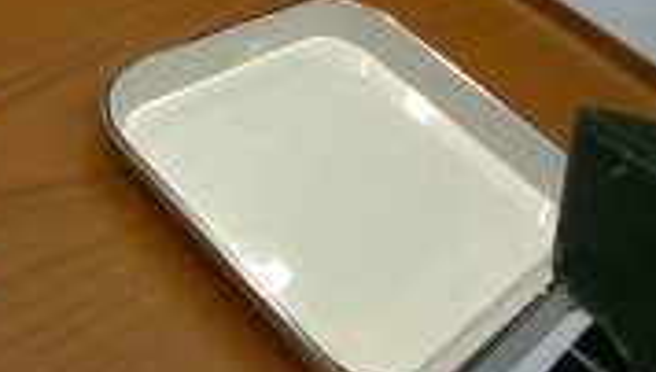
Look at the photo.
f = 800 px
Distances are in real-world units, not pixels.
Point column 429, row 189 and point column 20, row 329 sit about 16.4 centimeters from each other.
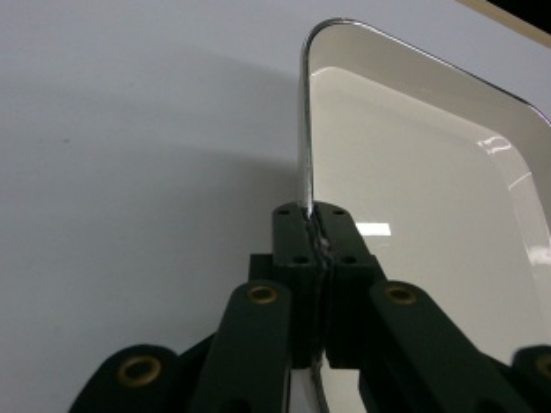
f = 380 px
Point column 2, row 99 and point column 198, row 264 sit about 10.0 centimeters from each other.
